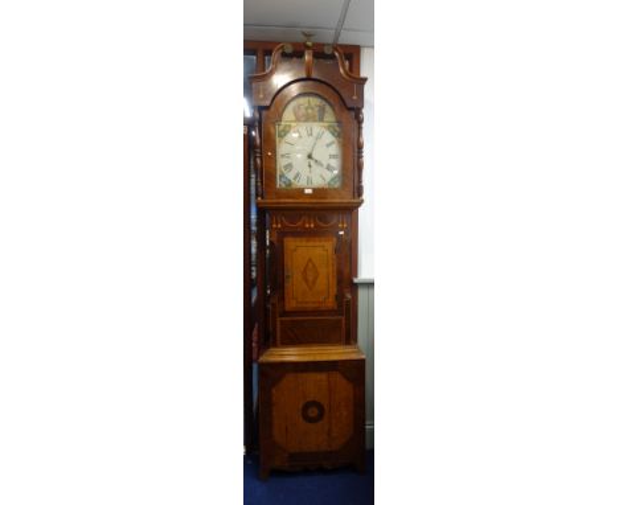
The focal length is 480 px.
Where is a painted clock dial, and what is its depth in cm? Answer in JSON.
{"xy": [308, 144], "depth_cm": 249.4}
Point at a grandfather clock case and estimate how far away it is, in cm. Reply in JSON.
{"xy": [307, 261], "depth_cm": 254.5}
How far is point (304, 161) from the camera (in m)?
2.50
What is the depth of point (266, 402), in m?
2.49
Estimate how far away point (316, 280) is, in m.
2.55
